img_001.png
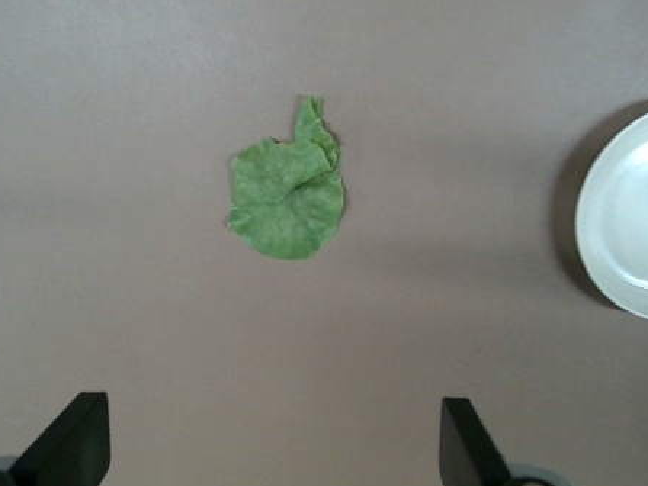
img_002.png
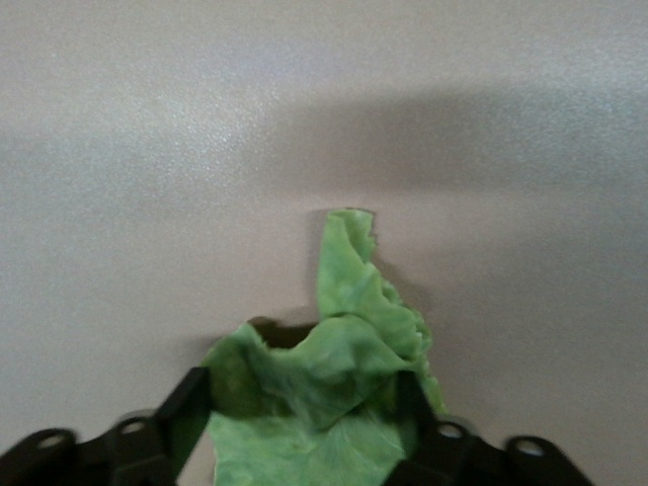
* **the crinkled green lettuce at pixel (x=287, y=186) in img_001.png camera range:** 486 mm
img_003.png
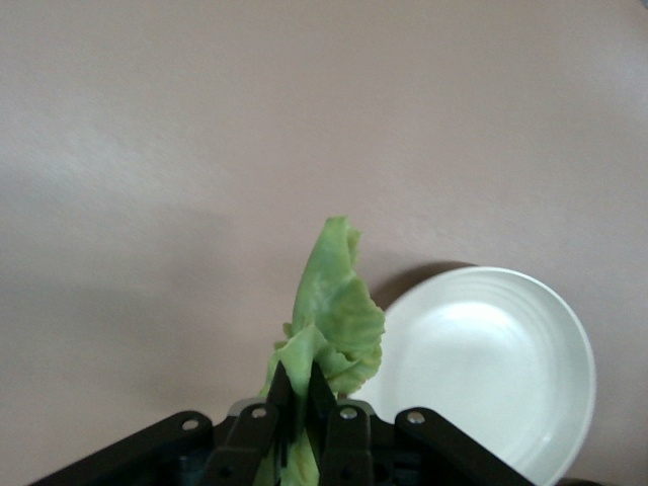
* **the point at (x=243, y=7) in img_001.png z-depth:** 463 mm
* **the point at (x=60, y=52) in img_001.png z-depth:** 474 mm
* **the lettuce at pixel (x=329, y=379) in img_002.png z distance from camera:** 139 mm
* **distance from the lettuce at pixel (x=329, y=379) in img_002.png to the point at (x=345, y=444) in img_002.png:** 33 mm
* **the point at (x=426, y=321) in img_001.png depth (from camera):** 537 mm
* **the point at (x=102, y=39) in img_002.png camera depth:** 131 mm
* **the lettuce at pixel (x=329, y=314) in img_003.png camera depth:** 139 mm
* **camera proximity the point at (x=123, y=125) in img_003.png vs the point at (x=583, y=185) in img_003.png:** the point at (x=123, y=125) in img_003.png
